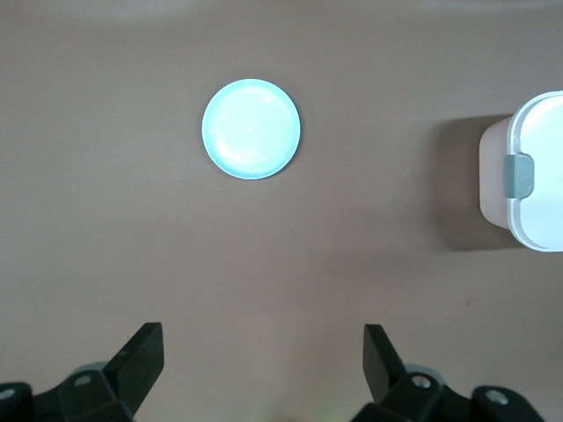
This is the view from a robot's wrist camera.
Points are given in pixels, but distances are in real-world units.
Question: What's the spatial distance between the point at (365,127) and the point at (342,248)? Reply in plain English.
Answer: Looks like 23.9 cm.

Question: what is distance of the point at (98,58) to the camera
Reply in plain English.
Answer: It's roughly 65.0 cm from the lens.

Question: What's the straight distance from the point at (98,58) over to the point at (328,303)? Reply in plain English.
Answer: About 65.8 cm.

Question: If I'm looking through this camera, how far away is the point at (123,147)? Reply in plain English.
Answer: Somewhere near 66.8 cm.

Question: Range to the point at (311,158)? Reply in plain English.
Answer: Depth: 65.9 cm.

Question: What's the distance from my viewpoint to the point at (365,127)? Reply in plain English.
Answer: 65.0 cm, roughly.

